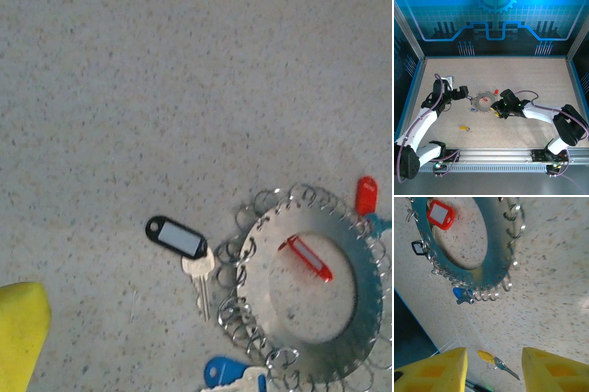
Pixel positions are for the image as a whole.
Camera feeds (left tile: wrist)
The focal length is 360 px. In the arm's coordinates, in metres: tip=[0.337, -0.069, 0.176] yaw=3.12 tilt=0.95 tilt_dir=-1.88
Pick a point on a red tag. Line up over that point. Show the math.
Red tag: at (307, 260)
Going straight down, the gripper lands at: (132, 318)
Offset right in the picture ≈ 0.134 m
Offset up in the picture ≈ 0.047 m
Picture right, in the arm's axes = (cos(yaw), sin(yaw)) = (cos(3.12), sin(3.12)) = (-1.000, 0.022)
Picture up, in the arm's axes = (-sin(yaw), cos(yaw)) = (-0.022, -1.000)
Move = offset right * picture right + offset up * picture up = 0.134 * (-1.000, 0.022) + 0.047 * (-0.022, -1.000) = (-0.135, -0.044) m
Target = tip + move = (0.337, -0.069) + (-0.135, -0.044) = (0.202, -0.113) m
Length of the move = sqrt((-0.135)^2 + (-0.044)^2) = 0.142 m
Already lined up (within 0.02 m)? 0.142 >= 0.02, so no
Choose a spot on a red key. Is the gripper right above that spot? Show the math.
Red key: at (365, 195)
Going straight down, the gripper lands at: (132, 318)
Offset right in the picture ≈ 0.208 m
Offset up in the picture ≈ 0.114 m
Picture right, in the arm's axes = (cos(yaw), sin(yaw)) = (cos(3.12), sin(3.12)) = (-1.000, 0.022)
Picture up, in the arm's axes = (-sin(yaw), cos(yaw)) = (-0.022, -1.000)
Move = offset right * picture right + offset up * picture up = 0.208 * (-1.000, 0.022) + 0.114 * (-0.022, -1.000) = (-0.211, -0.109) m
Target = tip + move = (0.337, -0.069) + (-0.211, -0.109) = (0.126, -0.178) m
Length of the move = sqrt((-0.211)^2 + (-0.109)^2) = 0.237 m
Lined up (within 0.02 m)? 0.237 >= 0.02, so no
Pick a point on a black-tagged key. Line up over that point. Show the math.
Black-tagged key: at (178, 237)
Going straight down, the gripper lands at: (132, 318)
Offset right in the picture ≈ 0.028 m
Offset up in the picture ≈ 0.058 m
Picture right, in the arm's axes = (cos(yaw), sin(yaw)) = (cos(3.12), sin(3.12)) = (-1.000, 0.022)
Picture up, in the arm's axes = (-sin(yaw), cos(yaw)) = (-0.022, -1.000)
Move = offset right * picture right + offset up * picture up = 0.028 * (-1.000, 0.022) + 0.058 * (-0.022, -1.000) = (-0.029, -0.057) m
Target = tip + move = (0.337, -0.069) + (-0.029, -0.057) = (0.308, -0.126) m
Length of the move = sqrt((-0.029)^2 + (-0.057)^2) = 0.064 m
Already lined up (within 0.02 m)? 0.064 >= 0.02, so no
